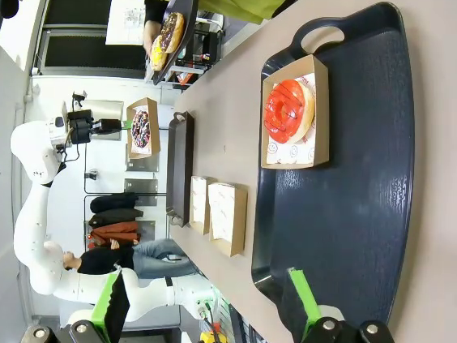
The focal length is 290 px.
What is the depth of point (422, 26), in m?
0.195
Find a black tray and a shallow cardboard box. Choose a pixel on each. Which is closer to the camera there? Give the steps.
Black tray: at (177, 160), depth ≈ 114.3 cm
Shallow cardboard box: at (308, 64), depth ≈ 34.0 cm
Depths: 34.0 < 114.3
Closer: shallow cardboard box
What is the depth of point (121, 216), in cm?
410.6
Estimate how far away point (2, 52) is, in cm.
252.7
